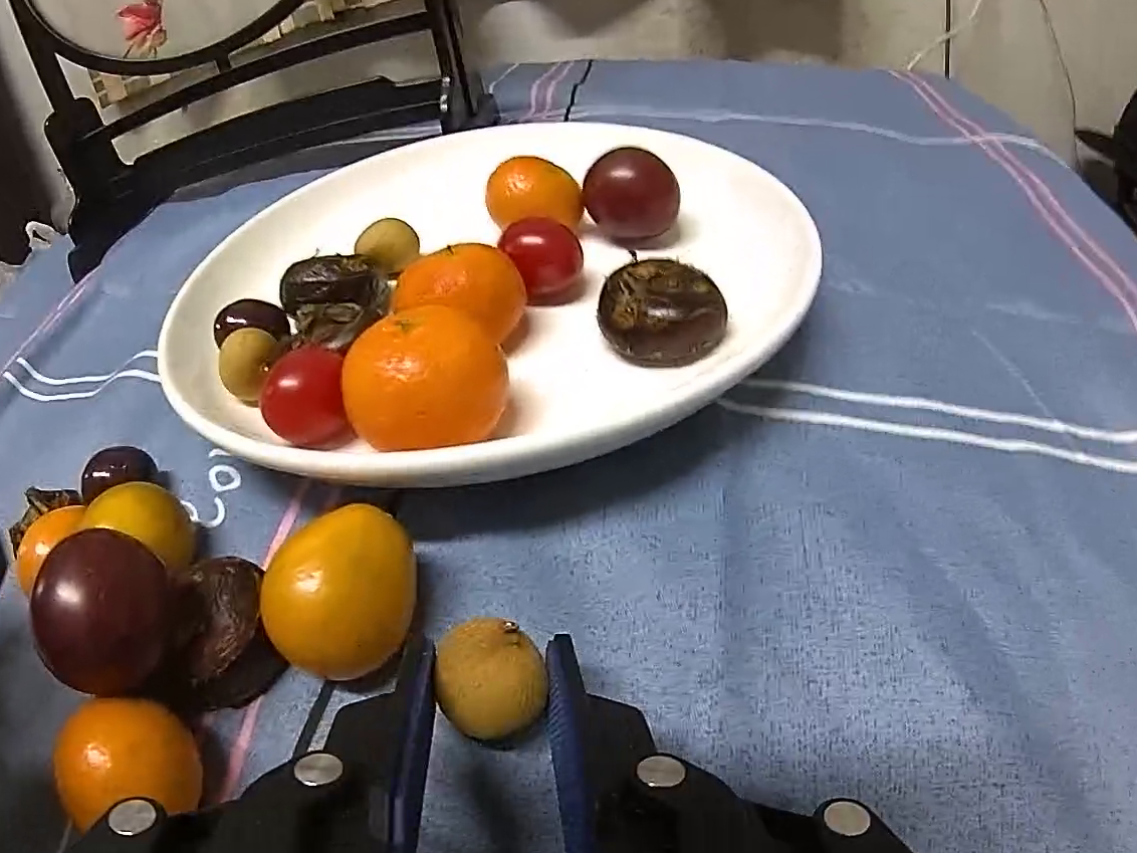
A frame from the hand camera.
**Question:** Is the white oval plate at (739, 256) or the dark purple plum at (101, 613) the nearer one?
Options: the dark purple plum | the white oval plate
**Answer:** the dark purple plum

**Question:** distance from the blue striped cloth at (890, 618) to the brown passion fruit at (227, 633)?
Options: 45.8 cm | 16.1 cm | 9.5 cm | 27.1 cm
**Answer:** 16.1 cm

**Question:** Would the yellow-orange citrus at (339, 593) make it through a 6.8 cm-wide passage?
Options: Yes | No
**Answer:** Yes

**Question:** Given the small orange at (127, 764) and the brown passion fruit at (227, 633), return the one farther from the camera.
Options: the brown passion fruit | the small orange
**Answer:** the brown passion fruit

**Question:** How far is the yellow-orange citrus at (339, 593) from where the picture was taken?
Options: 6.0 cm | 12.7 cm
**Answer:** 12.7 cm

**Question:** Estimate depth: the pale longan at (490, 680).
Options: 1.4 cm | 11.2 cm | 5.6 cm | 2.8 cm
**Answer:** 11.2 cm

